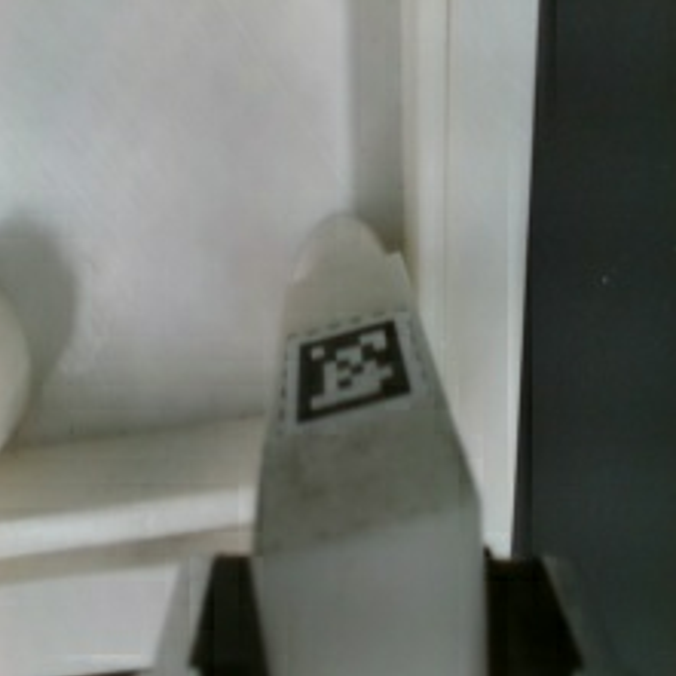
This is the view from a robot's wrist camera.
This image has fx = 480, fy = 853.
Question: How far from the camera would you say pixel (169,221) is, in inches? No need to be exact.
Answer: about 6 in

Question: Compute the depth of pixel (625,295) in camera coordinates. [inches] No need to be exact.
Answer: about 6 in

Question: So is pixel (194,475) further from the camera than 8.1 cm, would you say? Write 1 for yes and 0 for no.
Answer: 1

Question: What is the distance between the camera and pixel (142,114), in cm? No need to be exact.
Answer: about 14 cm

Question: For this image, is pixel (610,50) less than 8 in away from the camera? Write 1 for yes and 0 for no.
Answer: 1

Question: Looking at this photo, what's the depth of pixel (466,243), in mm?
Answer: about 124 mm

